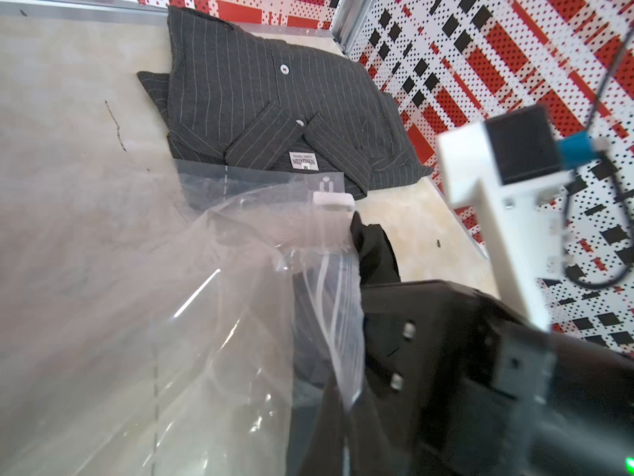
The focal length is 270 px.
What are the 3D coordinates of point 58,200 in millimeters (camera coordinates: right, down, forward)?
(-191, -26, 218)

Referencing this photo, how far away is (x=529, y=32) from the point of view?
0.319m

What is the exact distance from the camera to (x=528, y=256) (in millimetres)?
103

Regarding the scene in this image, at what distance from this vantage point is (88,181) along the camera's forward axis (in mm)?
231

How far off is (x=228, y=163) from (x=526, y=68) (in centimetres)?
40.5

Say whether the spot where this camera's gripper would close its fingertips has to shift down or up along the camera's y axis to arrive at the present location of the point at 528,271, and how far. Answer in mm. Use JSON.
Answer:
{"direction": "up", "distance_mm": 37}

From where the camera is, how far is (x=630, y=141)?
11.09 inches

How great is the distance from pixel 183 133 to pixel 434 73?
39.9 centimetres

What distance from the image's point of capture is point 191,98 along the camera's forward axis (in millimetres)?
273

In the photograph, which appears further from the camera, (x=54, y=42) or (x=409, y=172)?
(x=409, y=172)

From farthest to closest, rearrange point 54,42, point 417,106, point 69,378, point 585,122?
1. point 417,106
2. point 585,122
3. point 54,42
4. point 69,378

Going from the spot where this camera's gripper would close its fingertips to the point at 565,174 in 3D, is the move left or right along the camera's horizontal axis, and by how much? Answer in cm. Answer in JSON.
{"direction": "right", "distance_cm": 9.0}

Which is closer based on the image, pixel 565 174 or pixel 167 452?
pixel 565 174

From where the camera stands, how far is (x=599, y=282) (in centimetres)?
34.9

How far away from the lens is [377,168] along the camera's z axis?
35.0 centimetres

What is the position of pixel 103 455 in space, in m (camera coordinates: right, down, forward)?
(-0.126, 0.121, 0.174)

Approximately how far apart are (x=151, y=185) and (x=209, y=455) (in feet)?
0.666

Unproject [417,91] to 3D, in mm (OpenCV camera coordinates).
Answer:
(182, -246, 458)

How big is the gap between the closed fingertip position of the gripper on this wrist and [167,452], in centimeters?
15.9

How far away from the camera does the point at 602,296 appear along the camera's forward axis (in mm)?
351

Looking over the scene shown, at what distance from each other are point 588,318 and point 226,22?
25.23 inches

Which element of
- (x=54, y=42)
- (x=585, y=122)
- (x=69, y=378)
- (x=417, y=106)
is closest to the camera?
(x=69, y=378)

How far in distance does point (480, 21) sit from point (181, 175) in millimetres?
440

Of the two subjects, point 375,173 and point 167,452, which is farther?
point 375,173

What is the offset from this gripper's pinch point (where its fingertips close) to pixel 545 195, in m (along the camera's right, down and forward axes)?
(0.088, -0.066, 0.009)

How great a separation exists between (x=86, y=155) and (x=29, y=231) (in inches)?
2.71

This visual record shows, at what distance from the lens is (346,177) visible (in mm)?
326
